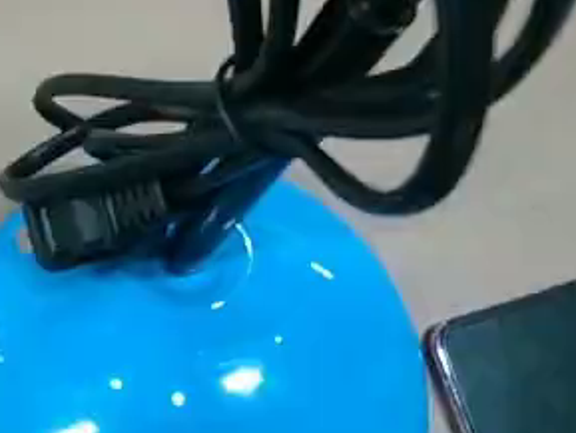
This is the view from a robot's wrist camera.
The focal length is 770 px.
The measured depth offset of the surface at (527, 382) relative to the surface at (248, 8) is 13.5 centimetres.
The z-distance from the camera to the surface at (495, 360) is 24.5 centimetres.
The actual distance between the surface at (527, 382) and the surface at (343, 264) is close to 7.2 centimetres.
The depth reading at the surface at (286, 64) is 11.6 centimetres.
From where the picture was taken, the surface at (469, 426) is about 23.3 centimetres away.
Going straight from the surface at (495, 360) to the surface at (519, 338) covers 1.2 centimetres.
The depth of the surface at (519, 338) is 25.0 centimetres.
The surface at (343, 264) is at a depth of 23.3 centimetres.
